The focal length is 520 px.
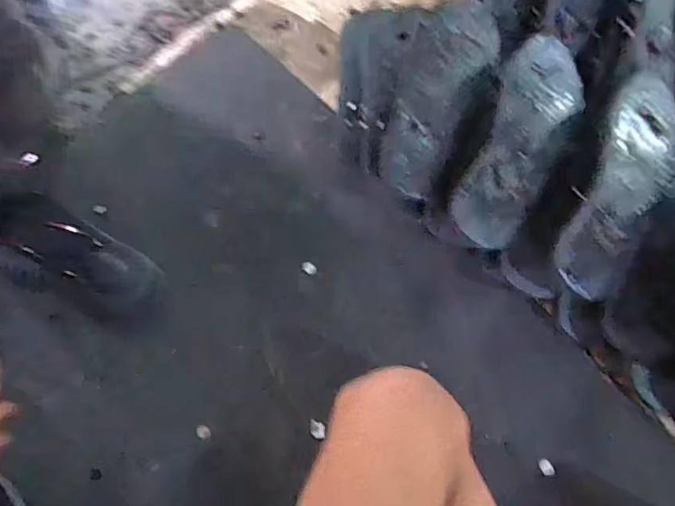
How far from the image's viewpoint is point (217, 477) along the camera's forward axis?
0.52m

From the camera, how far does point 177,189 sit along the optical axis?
0.68 m

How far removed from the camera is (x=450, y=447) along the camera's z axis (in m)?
0.41

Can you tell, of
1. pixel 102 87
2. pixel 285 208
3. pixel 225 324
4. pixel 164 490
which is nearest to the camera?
pixel 164 490

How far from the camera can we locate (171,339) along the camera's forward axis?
0.59 metres

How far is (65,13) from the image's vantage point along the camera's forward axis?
0.86 metres

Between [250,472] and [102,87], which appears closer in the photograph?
[250,472]

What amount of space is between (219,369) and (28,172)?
406 millimetres

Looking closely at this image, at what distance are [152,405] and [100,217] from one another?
0.26 metres

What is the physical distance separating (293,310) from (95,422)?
0.741ft

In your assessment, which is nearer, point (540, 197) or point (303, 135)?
point (540, 197)

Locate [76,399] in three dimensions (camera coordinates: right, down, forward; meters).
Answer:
(-0.263, 0.152, 0.555)

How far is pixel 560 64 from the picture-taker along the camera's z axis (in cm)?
55.5

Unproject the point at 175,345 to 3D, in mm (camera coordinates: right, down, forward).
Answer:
(-173, 102, 583)

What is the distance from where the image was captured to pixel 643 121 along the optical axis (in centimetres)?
51.3

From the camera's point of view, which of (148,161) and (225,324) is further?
(148,161)

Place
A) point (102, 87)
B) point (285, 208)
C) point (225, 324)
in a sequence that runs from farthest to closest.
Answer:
point (102, 87), point (285, 208), point (225, 324)

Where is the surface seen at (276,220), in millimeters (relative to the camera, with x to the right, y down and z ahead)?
(-71, -37, 643)

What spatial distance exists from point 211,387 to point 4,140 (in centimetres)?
46.6

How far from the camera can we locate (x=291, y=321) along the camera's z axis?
1.915ft

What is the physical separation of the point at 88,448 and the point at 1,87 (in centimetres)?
47.8

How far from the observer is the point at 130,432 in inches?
21.34

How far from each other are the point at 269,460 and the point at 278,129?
403mm
